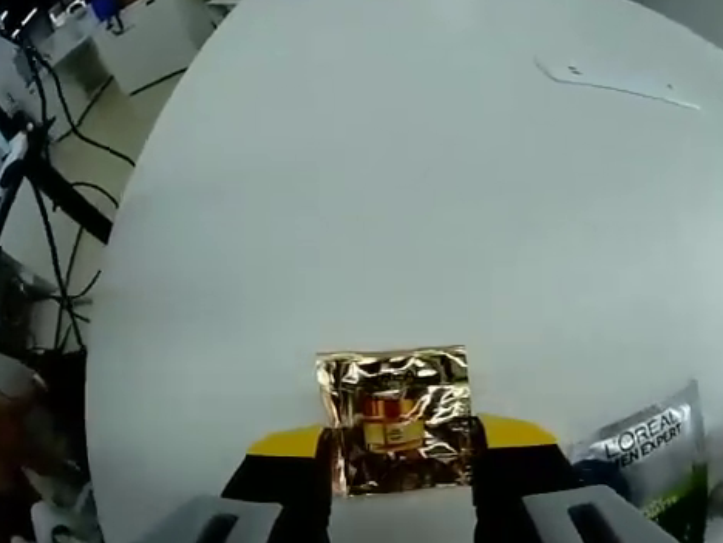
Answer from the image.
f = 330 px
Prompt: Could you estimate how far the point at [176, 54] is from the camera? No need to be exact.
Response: 67in.

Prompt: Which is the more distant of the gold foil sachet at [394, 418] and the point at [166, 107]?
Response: The point at [166, 107].

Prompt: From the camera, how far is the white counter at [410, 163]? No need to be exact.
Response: 9in.

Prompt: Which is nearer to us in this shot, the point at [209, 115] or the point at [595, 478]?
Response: The point at [595, 478].

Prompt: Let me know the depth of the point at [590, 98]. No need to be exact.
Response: 9in.

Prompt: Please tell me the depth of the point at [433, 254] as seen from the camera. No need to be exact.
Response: 7in.

